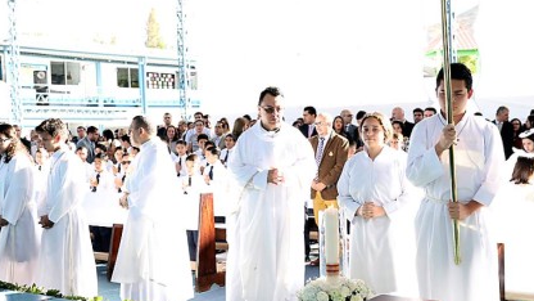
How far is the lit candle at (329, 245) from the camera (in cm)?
378.9
